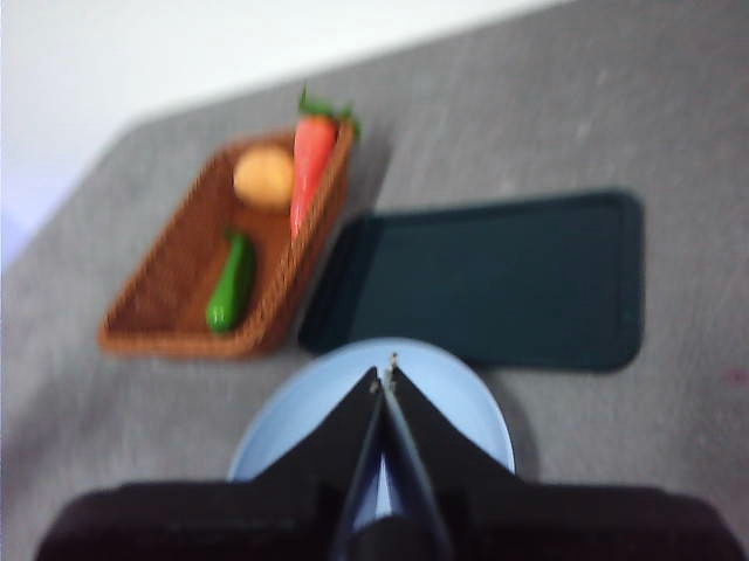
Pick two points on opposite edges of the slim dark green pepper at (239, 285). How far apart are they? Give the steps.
Physical size ≈ 3.2 cm
Edges: (219, 280), (251, 288)
Apparent size = √((251 - 219)² + (288 - 280)²) = 33 px
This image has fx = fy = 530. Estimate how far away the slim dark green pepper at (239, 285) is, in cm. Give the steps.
Distance from the camera = focal length · physical size / apparent size = 530 · 3.2 / 33 = 51.4 cm
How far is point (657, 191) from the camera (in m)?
0.411
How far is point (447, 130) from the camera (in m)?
0.572
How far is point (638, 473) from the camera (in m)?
0.298
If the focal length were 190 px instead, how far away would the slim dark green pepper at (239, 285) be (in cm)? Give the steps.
Distance from the camera = focal length · physical size / apparent size = 190 · 3.2 / 33 = 18.4 cm
